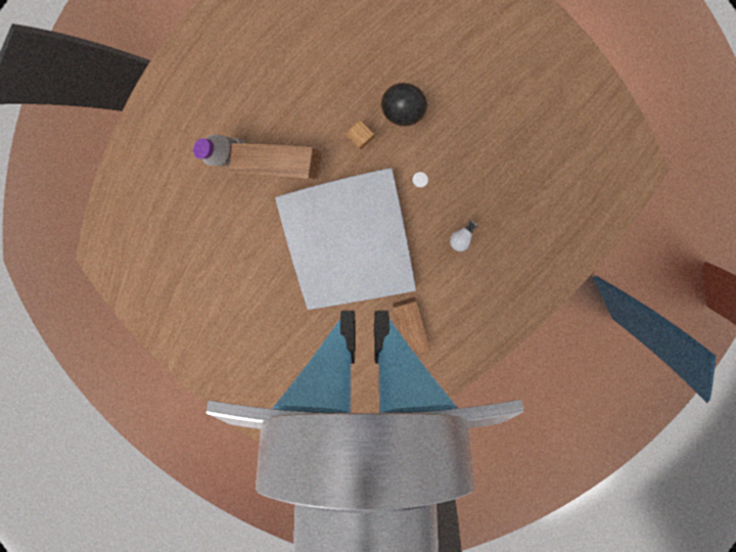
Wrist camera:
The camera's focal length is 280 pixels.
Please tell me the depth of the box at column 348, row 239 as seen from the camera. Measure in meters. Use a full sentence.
The camera is separated from the box at column 348, row 239 by 0.427 m.
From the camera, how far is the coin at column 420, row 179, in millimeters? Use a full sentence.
The distance between the lens and the coin at column 420, row 179 is 412 mm.
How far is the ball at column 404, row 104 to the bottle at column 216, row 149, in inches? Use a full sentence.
The ball at column 404, row 104 and the bottle at column 216, row 149 sit about 10.6 in from each other.
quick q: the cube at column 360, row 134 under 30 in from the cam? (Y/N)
Y
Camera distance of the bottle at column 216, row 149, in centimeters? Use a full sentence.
The bottle at column 216, row 149 has a depth from the camera of 33.5 cm.
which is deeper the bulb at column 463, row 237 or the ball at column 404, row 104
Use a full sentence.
Of the bulb at column 463, row 237 and the ball at column 404, row 104, the one farther from the camera is the bulb.
